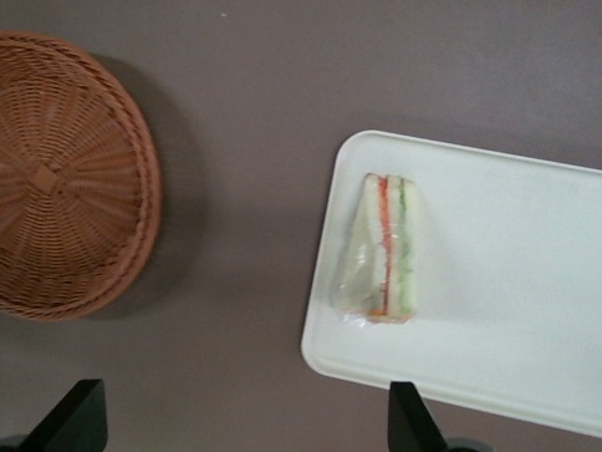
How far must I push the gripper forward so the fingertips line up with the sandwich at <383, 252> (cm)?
32.9
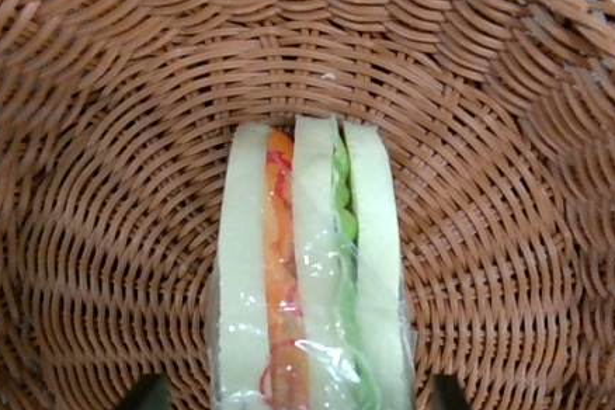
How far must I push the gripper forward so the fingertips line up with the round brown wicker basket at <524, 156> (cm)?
3.7
